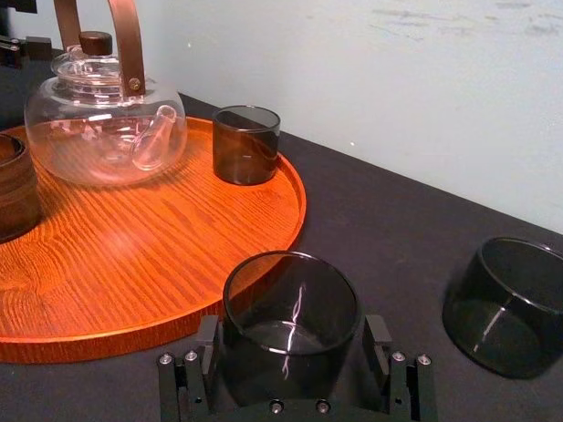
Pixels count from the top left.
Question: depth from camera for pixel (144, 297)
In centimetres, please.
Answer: About 23.3 cm.

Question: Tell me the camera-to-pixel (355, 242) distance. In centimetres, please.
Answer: Roughly 31.3 cm.

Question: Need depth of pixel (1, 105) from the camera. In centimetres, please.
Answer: Maybe 49.3 cm.

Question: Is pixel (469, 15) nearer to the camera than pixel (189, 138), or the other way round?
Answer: Pixel (469, 15).

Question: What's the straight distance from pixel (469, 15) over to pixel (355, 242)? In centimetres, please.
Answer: It comes to 24.6 cm.

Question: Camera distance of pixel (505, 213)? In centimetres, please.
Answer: Depth: 38.5 cm.

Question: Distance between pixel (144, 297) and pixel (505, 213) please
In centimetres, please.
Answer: It's about 36.9 cm.

